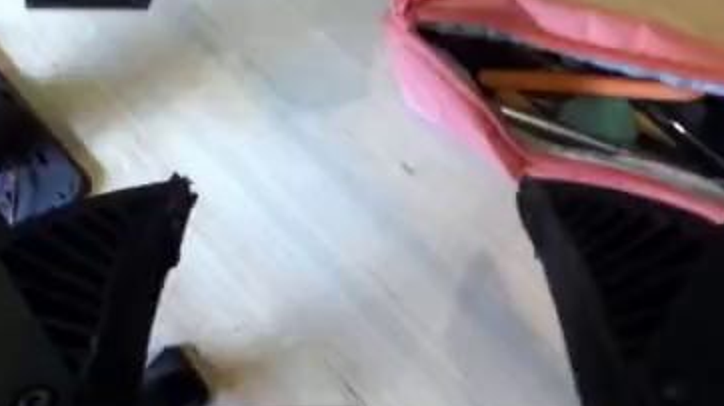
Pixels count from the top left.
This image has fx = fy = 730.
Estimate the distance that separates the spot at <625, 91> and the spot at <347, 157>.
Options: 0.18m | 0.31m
0.18m
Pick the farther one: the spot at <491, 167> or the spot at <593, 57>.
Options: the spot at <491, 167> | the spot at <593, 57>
the spot at <491, 167>
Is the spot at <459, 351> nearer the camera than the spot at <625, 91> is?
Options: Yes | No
No
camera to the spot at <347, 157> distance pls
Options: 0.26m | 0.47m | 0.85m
0.47m
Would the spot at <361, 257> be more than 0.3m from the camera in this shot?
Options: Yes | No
Yes
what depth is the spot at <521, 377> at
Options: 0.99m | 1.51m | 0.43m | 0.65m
0.43m
